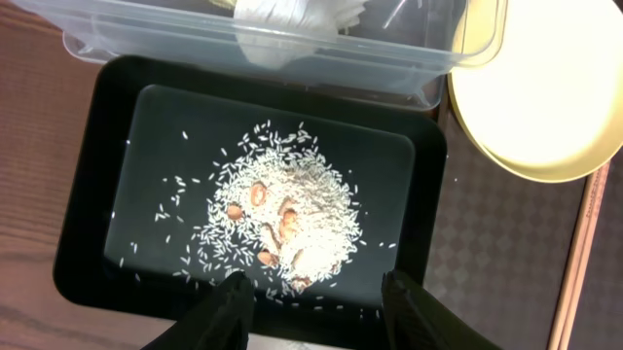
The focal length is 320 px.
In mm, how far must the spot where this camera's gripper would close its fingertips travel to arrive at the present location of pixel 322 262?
183

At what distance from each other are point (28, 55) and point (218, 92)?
0.17 m

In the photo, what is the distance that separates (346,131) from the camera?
0.28m

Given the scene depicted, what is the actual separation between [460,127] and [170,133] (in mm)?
256

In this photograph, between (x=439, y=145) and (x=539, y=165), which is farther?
(x=539, y=165)

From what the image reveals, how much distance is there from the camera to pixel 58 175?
265 millimetres

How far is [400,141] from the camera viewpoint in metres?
0.28

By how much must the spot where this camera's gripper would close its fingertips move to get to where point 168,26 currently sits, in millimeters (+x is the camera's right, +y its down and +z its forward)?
(-84, -121, 89)

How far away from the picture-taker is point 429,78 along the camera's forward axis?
23.3cm

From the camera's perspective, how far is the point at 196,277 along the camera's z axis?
10.52 inches

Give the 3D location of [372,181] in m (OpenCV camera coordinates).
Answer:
(0.051, 0.005, 0.279)

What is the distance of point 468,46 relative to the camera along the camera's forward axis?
19.6cm

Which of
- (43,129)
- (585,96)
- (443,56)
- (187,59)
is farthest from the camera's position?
(585,96)

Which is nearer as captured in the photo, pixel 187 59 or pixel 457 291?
pixel 187 59

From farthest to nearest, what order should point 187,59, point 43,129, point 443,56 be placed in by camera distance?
point 43,129 → point 187,59 → point 443,56

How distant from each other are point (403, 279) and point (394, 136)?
0.21 meters

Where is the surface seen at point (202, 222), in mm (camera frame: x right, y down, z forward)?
(-94, 40, 268)

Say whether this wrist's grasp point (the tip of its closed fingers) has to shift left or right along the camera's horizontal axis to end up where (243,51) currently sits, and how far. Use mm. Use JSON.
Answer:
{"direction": "left", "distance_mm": 48}

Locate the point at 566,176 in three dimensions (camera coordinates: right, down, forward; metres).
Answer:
(0.225, 0.001, 0.279)

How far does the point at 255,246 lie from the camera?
269 millimetres

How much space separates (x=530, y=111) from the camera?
28.8cm

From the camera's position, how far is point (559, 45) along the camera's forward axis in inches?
11.49

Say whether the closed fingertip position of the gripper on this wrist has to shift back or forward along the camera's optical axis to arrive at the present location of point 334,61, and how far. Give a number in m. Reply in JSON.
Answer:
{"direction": "forward", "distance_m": 0.122}

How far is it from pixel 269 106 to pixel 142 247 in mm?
161

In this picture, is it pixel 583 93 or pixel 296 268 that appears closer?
pixel 296 268

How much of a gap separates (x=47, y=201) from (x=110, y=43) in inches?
5.69

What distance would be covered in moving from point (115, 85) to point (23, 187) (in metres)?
0.12
